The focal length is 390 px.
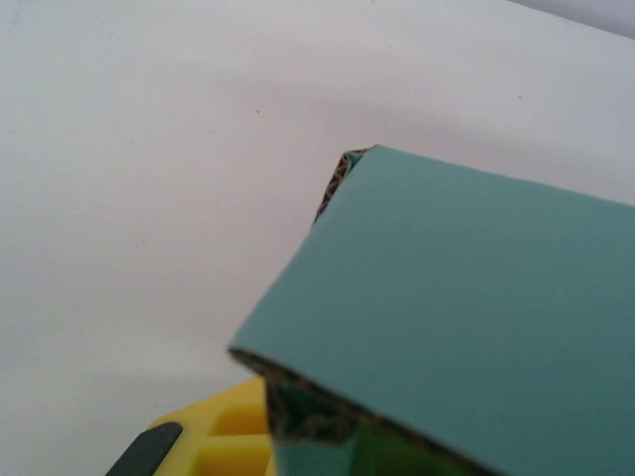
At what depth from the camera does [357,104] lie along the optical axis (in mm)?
253

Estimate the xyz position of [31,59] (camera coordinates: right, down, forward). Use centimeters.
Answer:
(-15.8, -10.0, 21.5)

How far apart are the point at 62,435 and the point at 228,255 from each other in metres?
0.101

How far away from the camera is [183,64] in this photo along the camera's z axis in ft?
0.772

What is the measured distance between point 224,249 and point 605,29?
0.405 metres

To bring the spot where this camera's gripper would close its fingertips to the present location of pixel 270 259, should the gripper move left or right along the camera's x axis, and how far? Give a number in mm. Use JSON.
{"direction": "left", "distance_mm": 25}

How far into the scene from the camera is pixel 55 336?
0.168 meters

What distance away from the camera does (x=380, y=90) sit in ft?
0.859

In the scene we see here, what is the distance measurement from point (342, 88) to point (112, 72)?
0.139 meters

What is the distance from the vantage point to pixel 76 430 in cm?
15.7

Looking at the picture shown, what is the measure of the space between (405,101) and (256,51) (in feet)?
0.342

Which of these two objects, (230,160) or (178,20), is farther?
(178,20)

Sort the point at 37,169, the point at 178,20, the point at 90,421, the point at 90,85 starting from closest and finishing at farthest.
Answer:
1. the point at 90,421
2. the point at 37,169
3. the point at 90,85
4. the point at 178,20

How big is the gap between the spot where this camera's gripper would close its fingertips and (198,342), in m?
0.103

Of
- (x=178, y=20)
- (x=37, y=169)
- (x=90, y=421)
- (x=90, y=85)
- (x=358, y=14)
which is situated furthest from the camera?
(x=358, y=14)

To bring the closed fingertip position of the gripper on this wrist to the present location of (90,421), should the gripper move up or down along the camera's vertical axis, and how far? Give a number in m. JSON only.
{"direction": "down", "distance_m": 0.041}

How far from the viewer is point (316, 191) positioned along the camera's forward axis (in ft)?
0.728

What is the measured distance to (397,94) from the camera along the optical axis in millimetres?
264

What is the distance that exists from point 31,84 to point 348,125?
179mm

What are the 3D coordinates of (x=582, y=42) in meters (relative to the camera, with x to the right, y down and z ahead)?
(0.233, -0.170, 0.334)

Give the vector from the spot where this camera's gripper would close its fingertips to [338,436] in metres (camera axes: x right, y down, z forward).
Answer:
(0.002, -0.004, -0.034)

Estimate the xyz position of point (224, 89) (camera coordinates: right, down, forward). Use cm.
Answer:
(-5.4, -9.0, 23.5)

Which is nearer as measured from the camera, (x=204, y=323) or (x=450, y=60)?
(x=204, y=323)

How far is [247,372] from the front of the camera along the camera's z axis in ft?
0.587

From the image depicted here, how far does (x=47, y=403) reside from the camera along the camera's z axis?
0.158m

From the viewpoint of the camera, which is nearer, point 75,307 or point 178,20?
point 75,307
